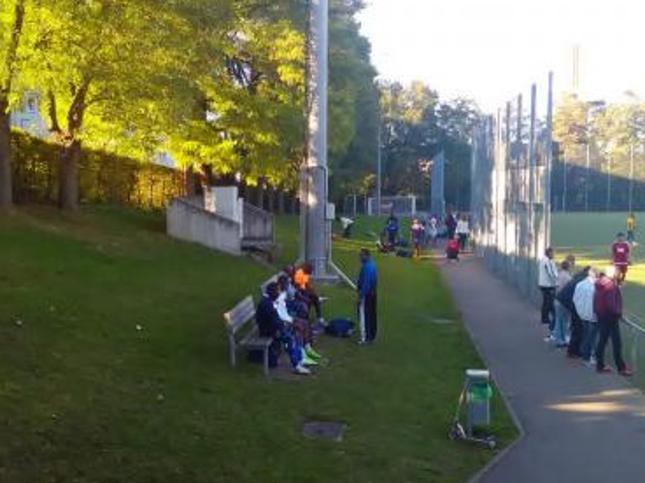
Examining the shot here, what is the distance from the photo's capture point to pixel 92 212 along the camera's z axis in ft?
73.3

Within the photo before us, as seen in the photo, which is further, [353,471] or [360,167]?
[360,167]

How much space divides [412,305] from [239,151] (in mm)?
10097

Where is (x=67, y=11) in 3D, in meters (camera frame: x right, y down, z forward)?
(-4.82, -4.36, 16.00)

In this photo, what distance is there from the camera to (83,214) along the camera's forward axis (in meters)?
21.2

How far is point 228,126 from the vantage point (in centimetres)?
2590

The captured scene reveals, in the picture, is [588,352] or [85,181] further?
[85,181]

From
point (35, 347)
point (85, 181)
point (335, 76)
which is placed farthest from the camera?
point (335, 76)

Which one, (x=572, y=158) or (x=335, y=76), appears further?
(x=572, y=158)

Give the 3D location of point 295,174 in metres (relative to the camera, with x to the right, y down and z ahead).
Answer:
(-1.10, -2.73, 34.20)

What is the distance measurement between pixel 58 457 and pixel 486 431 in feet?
14.7

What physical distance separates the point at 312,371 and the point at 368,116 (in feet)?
171

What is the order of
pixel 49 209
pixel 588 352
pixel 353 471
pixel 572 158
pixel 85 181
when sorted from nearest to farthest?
pixel 353 471 < pixel 588 352 < pixel 49 209 < pixel 85 181 < pixel 572 158

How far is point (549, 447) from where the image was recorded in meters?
8.53

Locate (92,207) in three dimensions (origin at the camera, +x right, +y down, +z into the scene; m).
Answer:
(-6.47, -0.96, 23.73)

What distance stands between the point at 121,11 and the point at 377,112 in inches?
1859

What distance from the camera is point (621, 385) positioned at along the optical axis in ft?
37.1

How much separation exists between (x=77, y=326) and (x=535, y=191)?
1265 centimetres

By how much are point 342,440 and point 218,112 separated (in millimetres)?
19411

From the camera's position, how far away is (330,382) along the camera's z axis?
10742mm

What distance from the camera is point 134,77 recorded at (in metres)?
17.2

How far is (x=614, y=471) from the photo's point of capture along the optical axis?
25.3 ft

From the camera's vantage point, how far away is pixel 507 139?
25630 millimetres
